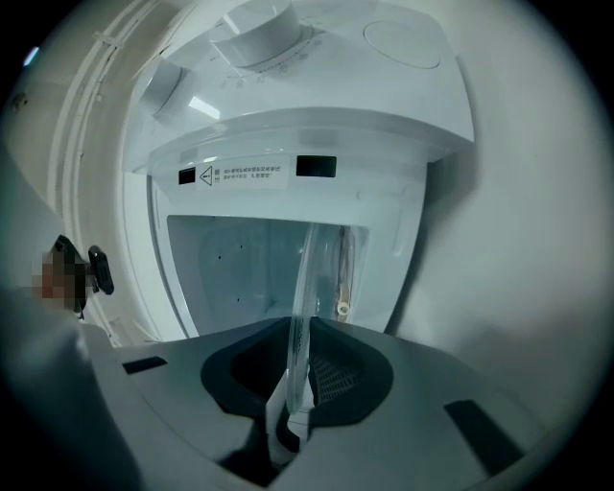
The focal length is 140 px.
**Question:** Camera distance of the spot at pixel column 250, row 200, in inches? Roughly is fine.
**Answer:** 3 in.

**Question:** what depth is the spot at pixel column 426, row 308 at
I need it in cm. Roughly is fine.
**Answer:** 8 cm.

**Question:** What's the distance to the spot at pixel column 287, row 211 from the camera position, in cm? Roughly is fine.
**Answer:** 8 cm.

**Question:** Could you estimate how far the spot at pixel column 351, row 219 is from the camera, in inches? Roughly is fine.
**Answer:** 3 in.

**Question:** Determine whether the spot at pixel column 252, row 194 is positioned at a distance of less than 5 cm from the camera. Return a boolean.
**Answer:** False

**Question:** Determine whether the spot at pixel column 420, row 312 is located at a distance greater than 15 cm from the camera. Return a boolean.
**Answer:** False

